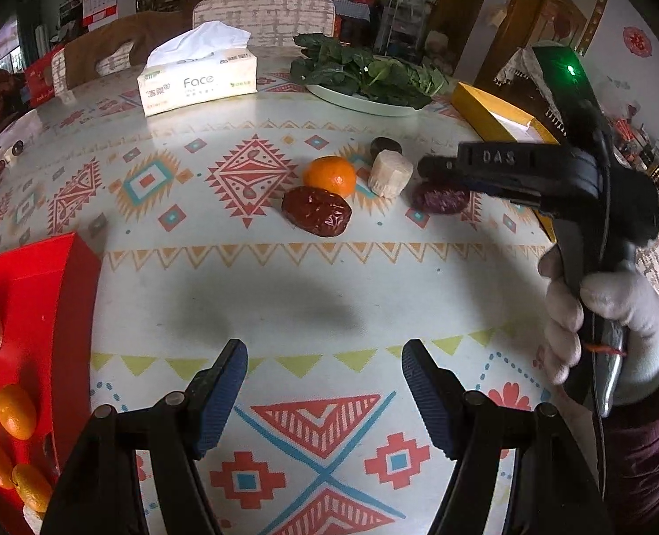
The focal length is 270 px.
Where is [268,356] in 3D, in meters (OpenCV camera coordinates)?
(-0.032, 0.046, 0.134)

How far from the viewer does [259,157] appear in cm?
21.1

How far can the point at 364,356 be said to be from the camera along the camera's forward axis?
142 mm

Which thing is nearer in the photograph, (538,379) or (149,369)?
(149,369)

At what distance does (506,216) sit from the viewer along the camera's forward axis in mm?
233

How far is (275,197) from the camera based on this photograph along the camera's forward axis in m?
0.190

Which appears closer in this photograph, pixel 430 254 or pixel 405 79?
pixel 430 254

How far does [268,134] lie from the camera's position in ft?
0.755

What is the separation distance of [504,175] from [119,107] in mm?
448

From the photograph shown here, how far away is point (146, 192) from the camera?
0.176 metres

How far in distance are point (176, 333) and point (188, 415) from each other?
0.079 meters

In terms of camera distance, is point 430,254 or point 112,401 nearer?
point 112,401

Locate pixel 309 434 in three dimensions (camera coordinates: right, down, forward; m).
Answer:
(-0.010, 0.083, 0.116)

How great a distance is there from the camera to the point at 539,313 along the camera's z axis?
17.9 centimetres

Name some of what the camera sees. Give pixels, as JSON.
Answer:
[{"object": "red tray", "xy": [40, 292]}]

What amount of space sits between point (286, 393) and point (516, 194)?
8.53 inches

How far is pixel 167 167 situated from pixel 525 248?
0.339 meters

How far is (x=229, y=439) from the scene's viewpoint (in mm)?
108
